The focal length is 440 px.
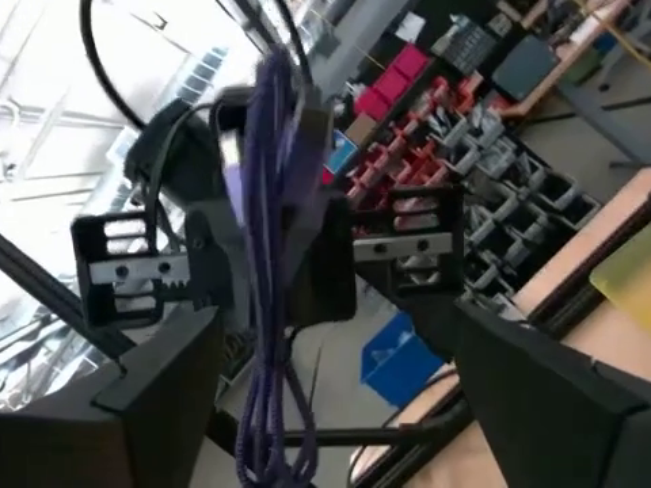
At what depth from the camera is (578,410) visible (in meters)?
0.067

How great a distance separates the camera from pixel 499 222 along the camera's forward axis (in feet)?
7.295

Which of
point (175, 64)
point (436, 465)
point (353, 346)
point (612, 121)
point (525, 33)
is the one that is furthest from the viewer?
point (353, 346)

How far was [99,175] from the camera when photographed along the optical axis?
3.984 meters

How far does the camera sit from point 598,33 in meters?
1.950

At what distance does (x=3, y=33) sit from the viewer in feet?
7.702

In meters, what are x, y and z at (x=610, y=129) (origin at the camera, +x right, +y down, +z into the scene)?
(1.433, -0.578, 2.319)

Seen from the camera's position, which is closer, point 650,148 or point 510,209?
point 510,209

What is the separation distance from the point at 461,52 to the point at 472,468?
403.7cm

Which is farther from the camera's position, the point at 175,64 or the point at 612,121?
the point at 175,64

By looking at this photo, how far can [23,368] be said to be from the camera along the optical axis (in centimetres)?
426.9

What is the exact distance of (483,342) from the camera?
92mm

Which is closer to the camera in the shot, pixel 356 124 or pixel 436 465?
pixel 436 465

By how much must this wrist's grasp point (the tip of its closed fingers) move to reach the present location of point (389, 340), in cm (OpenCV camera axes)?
(37.9, 56.4, 256.8)

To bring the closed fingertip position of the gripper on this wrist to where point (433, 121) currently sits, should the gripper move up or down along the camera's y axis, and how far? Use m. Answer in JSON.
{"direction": "up", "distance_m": 0.613}

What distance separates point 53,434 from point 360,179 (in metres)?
2.274

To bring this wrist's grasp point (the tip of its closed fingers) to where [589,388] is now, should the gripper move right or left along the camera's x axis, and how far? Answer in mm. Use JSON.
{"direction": "right", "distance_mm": 36}

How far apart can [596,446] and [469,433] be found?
65.5 cm

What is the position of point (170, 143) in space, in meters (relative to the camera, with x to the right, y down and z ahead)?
(-0.094, -0.061, 0.258)

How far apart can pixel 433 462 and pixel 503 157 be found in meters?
1.779

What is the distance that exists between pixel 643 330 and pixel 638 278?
0.061 metres

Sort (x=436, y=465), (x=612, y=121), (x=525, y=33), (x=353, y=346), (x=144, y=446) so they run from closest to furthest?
(x=144, y=446) < (x=436, y=465) < (x=525, y=33) < (x=612, y=121) < (x=353, y=346)

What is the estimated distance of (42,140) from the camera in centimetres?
312.5

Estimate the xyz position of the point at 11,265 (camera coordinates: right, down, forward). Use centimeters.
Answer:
(-48.9, 3.3, 64.5)

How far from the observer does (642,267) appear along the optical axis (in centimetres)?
54.8

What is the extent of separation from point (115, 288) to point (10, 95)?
328.0 centimetres

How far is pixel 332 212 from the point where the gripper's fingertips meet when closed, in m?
0.078
